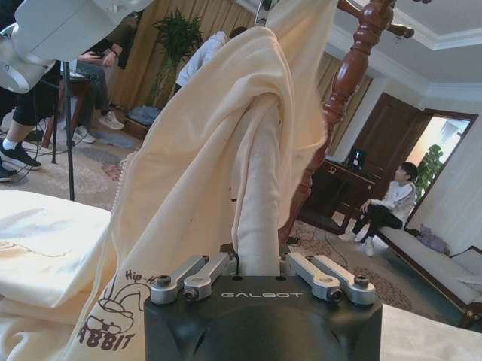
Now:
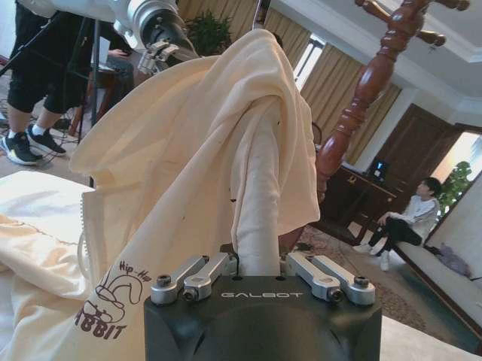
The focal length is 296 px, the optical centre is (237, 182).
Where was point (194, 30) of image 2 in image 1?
[164, 31]
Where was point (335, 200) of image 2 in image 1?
[317, 192]
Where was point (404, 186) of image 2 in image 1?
[382, 172]
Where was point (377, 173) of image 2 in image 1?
[356, 162]
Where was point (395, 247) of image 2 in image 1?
[377, 232]
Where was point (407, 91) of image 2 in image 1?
[377, 80]
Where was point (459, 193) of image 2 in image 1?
[433, 176]
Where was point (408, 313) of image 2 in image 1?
[395, 295]
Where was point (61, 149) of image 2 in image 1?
[36, 162]
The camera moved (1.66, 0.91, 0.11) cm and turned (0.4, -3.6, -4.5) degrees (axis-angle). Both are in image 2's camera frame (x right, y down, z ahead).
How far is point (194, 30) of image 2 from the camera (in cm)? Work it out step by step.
In image 1: (164, 31)
Lens distortion: small
Corrected for the turn = (164, 31) rotated by (-0.4, 3.6, 4.5) degrees = (195, 31)
Shift in x = 195 - 194 = 1 px, too small to triangulate
Estimated depth ≈ 402.6 cm
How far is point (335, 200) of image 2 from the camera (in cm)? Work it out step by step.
In image 1: (317, 192)
Lens distortion: small
Corrected for the turn = (317, 192) rotated by (-0.4, 3.6, 4.5) degrees = (336, 201)
Shift in x = 336 - 335 = 1 px, too small to triangulate
Estimated depth ≈ 350.7 cm
